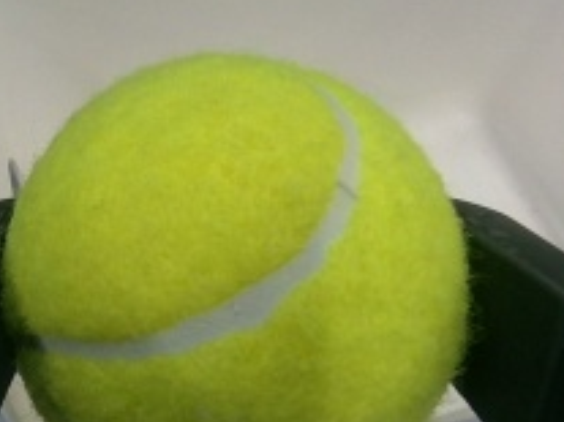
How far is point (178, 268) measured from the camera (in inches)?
2.66

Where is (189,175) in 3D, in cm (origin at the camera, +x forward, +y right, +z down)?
(7.0, -1.1, -0.4)

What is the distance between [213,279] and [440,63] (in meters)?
0.277

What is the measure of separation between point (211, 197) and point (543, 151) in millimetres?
289

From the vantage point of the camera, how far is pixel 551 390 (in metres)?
0.080

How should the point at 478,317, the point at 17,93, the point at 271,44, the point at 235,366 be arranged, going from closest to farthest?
the point at 235,366, the point at 478,317, the point at 17,93, the point at 271,44

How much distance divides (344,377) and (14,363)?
0.051 meters

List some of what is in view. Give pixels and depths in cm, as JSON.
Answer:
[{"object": "yellow tennis ball", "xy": [238, 281], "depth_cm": 6.8}, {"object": "white plastic bin", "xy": [557, 74], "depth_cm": 30.9}]

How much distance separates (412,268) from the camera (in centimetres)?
7.7

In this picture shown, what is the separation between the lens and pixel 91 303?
2.73 inches

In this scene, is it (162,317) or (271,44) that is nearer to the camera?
(162,317)

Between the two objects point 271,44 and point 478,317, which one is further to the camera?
point 271,44

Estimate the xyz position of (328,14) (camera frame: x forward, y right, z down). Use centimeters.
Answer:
(27.0, 1.9, -8.5)

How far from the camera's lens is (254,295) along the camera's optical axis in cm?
6.8

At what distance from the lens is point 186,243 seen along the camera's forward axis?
0.223ft

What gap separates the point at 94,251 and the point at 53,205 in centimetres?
1.0

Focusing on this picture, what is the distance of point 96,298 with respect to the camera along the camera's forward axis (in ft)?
0.226

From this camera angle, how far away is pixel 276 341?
68mm
